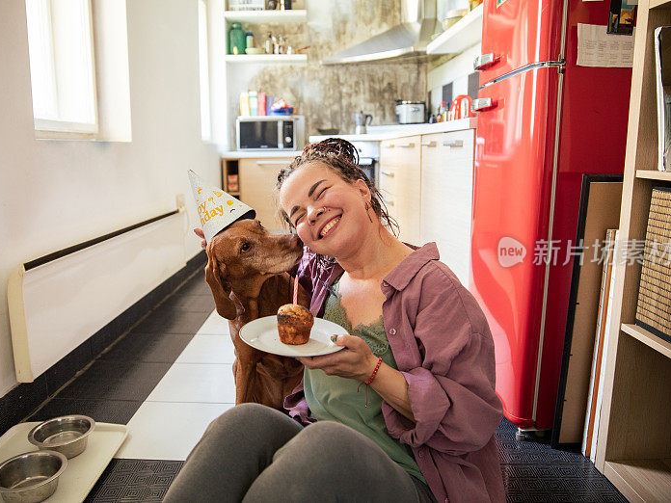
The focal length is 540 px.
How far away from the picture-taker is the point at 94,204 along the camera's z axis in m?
2.64

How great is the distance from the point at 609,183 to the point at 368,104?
469 cm

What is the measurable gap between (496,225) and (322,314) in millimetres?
1012

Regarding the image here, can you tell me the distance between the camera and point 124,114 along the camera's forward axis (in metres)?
3.04

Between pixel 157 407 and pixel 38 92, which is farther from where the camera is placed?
pixel 38 92

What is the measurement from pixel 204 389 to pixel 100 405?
0.41 metres

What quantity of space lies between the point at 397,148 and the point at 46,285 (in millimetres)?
2537

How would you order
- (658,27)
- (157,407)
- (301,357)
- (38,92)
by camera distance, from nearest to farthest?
1. (301,357)
2. (658,27)
3. (157,407)
4. (38,92)

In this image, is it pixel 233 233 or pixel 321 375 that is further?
pixel 233 233

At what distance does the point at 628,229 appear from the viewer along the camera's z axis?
4.87 feet

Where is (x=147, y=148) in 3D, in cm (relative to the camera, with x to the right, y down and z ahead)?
(-121, -66, 345)

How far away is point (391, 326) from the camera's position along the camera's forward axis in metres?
1.05

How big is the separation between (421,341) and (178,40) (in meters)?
3.97

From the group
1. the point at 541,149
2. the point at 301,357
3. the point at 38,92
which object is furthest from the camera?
the point at 38,92

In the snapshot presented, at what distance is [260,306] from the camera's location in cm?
150

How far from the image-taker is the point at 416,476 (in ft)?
3.25

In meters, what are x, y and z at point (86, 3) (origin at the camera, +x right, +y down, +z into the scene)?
(-1.32, -1.31, 2.85)

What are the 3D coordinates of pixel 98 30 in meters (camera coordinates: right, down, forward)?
(-1.30, -1.22, 2.96)

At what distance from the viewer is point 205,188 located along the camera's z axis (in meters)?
1.49

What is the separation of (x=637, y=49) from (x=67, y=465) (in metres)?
2.05

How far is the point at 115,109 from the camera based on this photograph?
303 centimetres

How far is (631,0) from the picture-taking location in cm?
172

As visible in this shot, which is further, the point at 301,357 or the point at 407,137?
the point at 407,137
